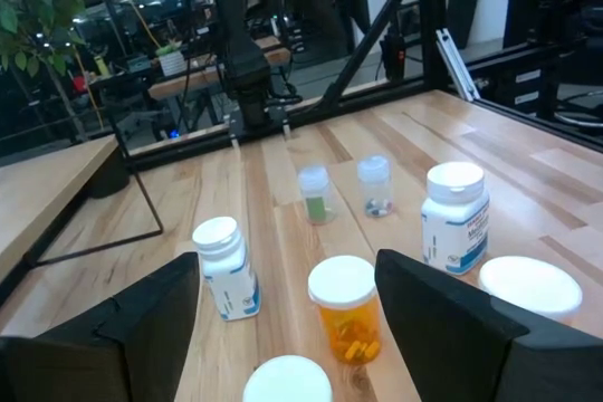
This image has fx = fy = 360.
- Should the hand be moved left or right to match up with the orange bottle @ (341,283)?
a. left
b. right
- b
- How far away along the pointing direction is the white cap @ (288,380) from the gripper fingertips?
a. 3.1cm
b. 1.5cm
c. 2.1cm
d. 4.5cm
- d
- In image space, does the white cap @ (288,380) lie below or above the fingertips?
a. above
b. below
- b
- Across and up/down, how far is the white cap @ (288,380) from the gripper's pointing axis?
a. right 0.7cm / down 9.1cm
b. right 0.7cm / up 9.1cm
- a
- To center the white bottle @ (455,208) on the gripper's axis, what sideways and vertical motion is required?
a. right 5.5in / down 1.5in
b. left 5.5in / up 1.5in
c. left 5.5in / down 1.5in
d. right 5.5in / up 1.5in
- a
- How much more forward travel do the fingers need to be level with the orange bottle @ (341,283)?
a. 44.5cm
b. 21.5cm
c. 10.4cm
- c
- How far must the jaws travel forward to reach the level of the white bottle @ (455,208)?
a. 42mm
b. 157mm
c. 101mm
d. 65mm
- b
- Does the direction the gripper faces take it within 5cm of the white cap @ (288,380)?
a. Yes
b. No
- b
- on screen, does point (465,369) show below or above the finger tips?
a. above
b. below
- b
